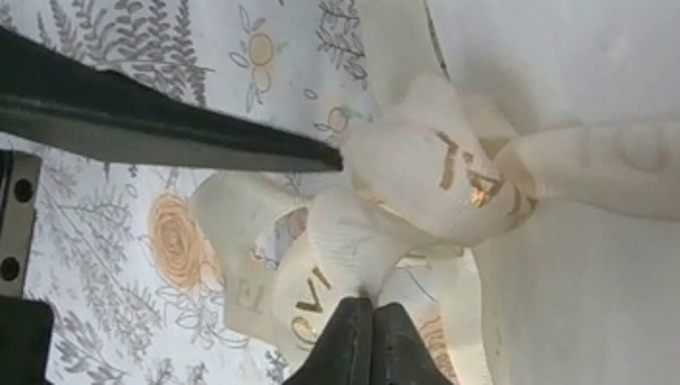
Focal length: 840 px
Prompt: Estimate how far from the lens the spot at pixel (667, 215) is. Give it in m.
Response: Estimated at 0.13 metres.

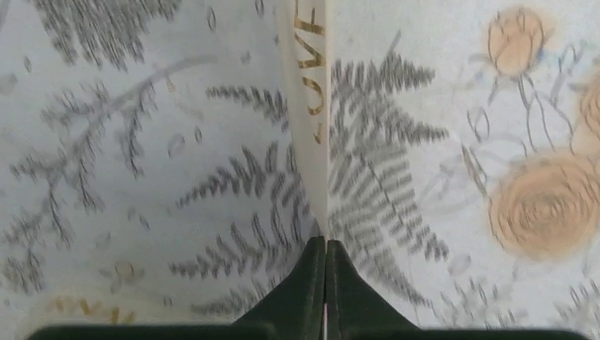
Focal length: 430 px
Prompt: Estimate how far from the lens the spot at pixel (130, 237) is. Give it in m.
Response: Estimated at 0.17 metres.

